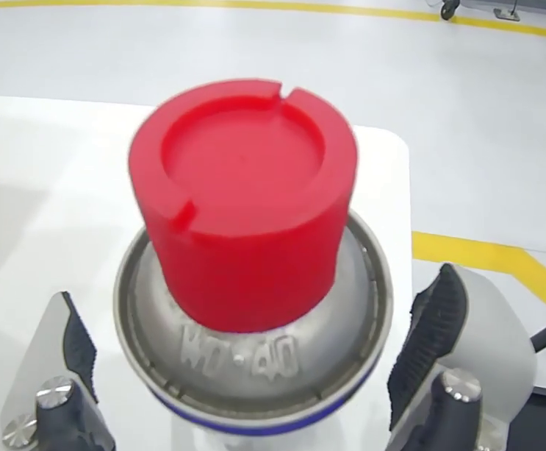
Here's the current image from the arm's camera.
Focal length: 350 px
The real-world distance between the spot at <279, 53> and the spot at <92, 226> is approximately 1.7 m.
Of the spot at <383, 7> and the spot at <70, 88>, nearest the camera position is the spot at <70, 88>.
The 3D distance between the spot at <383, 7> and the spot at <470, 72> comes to 0.7 m.
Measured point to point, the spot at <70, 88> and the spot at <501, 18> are 2.2 m apart.
